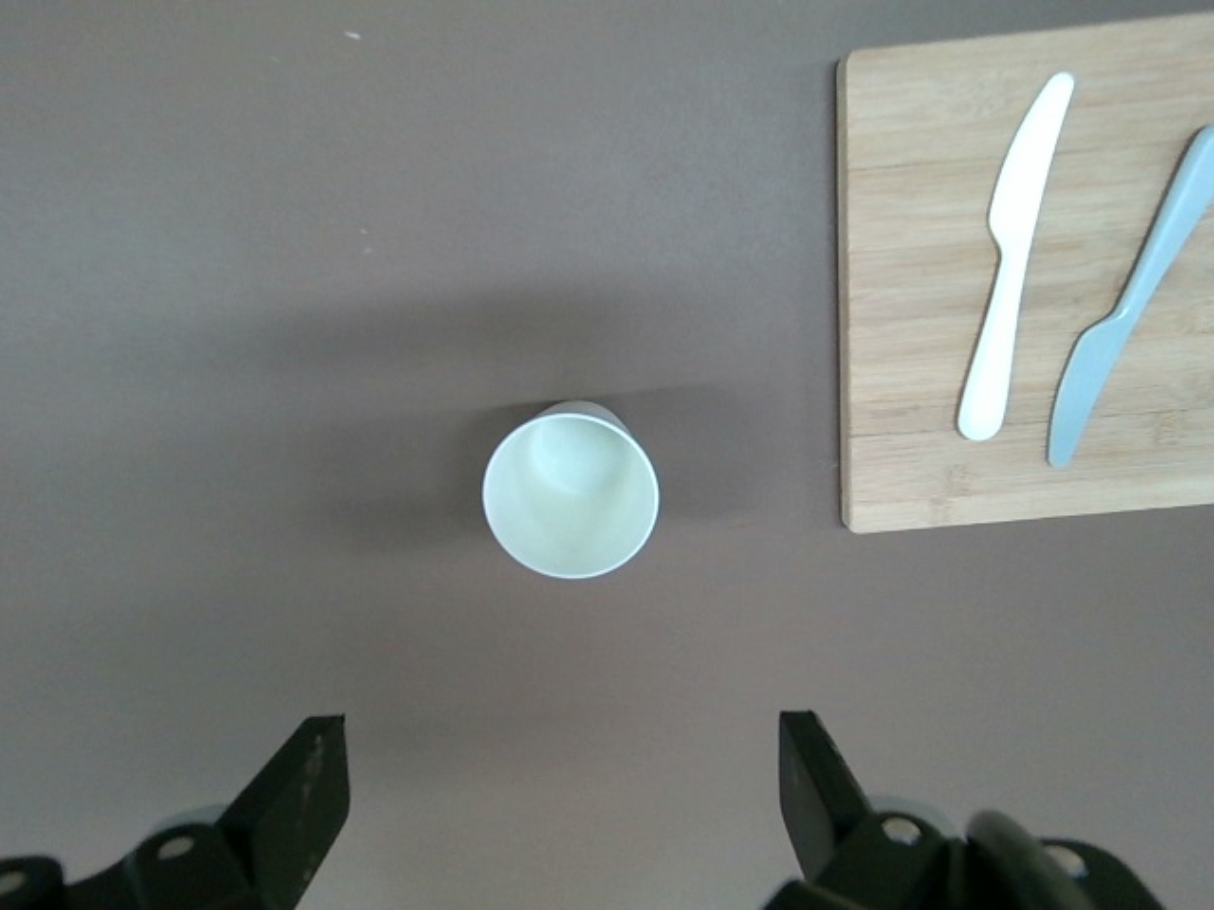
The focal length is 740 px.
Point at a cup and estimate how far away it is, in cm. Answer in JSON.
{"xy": [571, 497], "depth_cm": 39.0}
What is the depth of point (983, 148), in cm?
34.6
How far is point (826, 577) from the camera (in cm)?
41.9
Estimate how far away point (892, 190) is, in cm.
35.1
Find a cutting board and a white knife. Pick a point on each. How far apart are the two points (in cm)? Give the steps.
Cutting board: at (930, 112), depth ≈ 34.2 cm
White knife: at (1027, 165), depth ≈ 34.6 cm
Difference in the image plane ≈ 5.3 cm
Depth difference = 34.6 - 34.2 = 0.4 cm
Total distance = sqrt(difference in the image plane^2 + depth difference^2) = sqrt(5.3^2 + 0.4^2) = 5.3 cm
